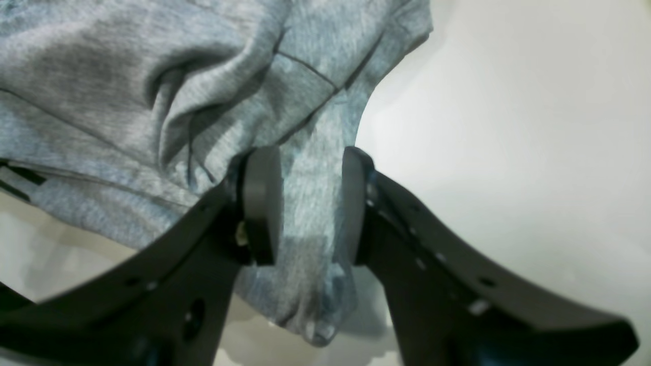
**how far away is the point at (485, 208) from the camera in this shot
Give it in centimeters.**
15.3 cm, roughly.

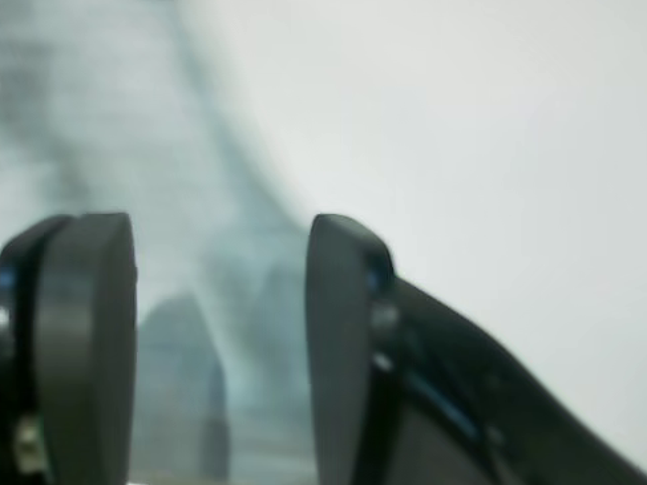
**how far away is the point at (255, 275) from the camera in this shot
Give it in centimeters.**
15.9 cm, roughly.

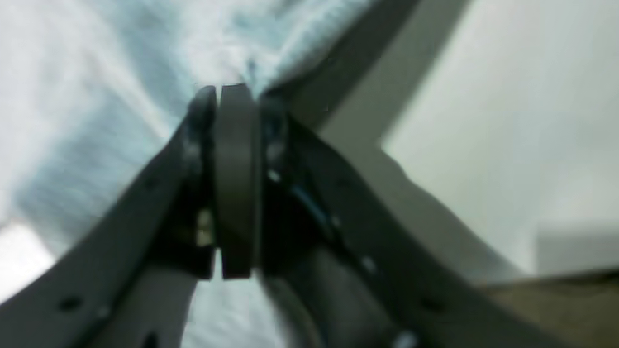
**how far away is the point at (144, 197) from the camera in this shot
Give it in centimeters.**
7.9 cm, roughly.

